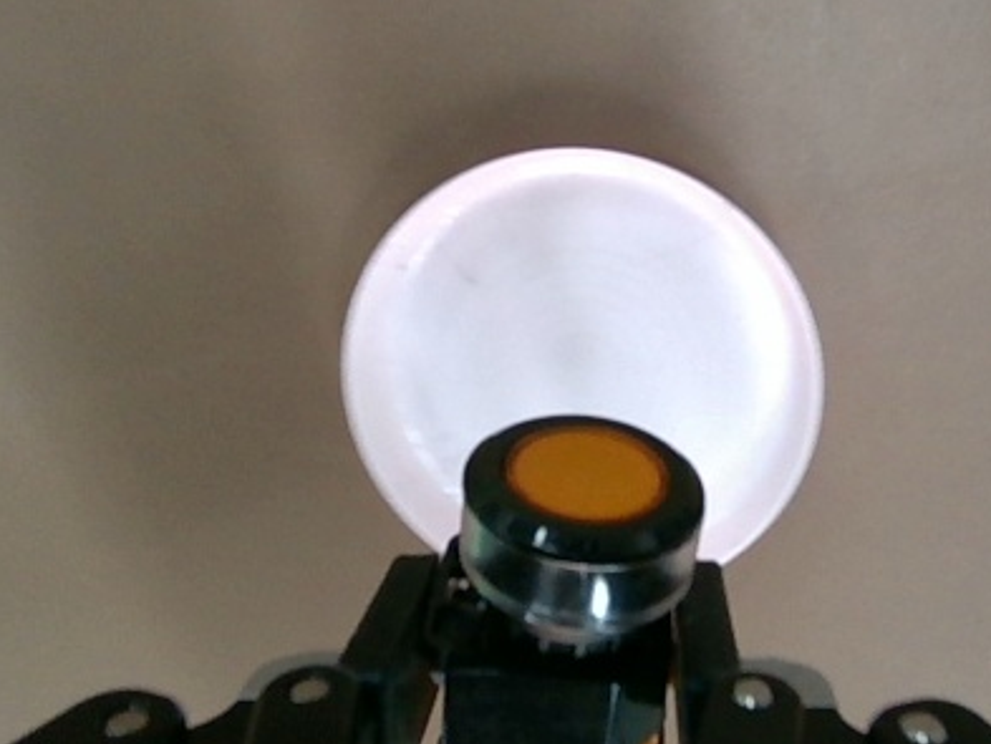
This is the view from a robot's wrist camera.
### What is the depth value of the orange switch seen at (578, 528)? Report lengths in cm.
12.9

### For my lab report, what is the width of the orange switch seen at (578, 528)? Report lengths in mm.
33

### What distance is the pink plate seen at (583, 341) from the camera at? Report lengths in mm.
386

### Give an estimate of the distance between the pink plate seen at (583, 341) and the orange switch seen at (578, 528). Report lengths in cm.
25.7

